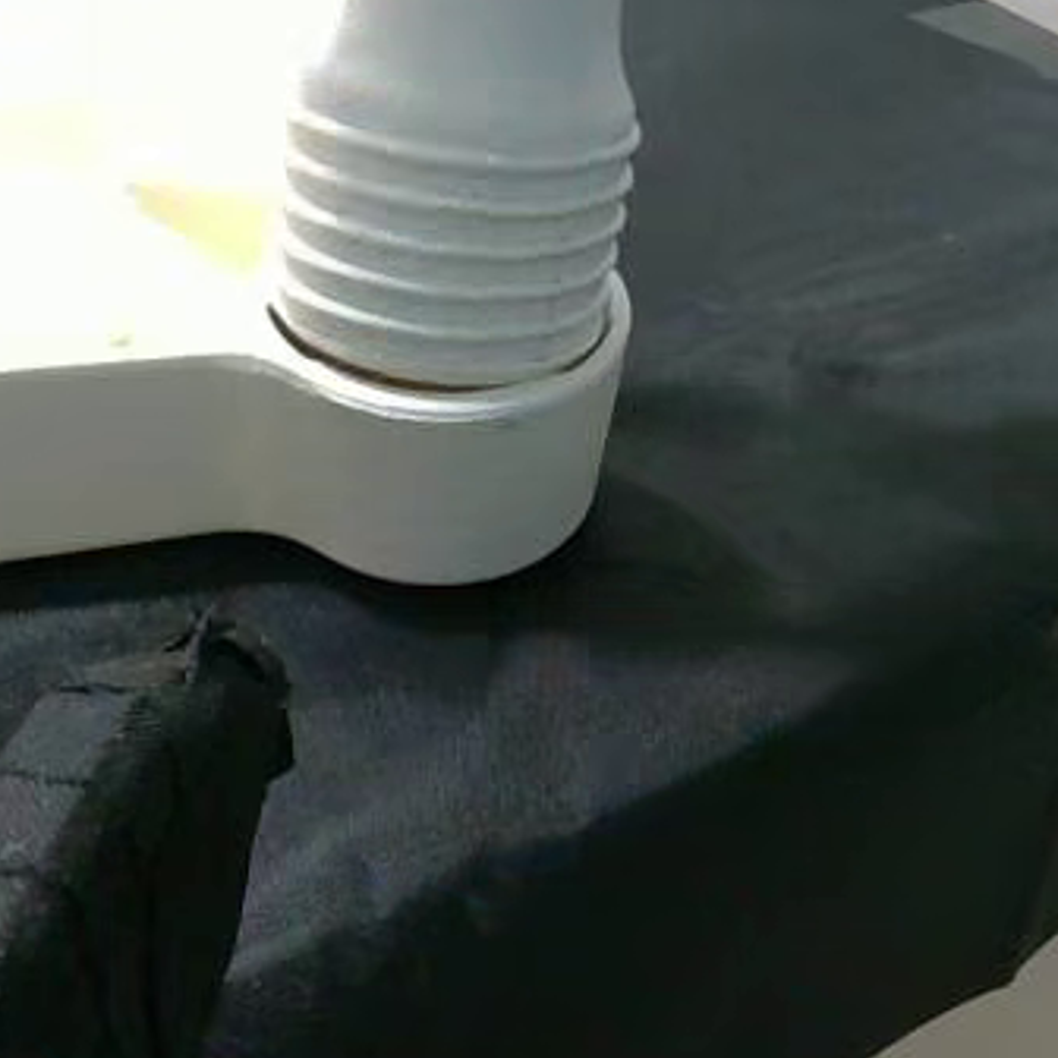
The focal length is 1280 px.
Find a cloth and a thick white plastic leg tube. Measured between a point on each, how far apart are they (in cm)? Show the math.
Cloth: at (647, 823), depth ≈ 16.7 cm
Thick white plastic leg tube: at (467, 124), depth ≈ 14.8 cm
Offset across the image ≈ 8.8 cm
Depth offset = 16.7 - 14.8 = 1.9 cm
Straight-line distance = √(offset across the image² + depth offset²) = √(8.8² + 1.9²) = 9.0 cm
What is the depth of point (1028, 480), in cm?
21.9
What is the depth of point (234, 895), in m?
0.091
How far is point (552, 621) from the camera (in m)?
0.185
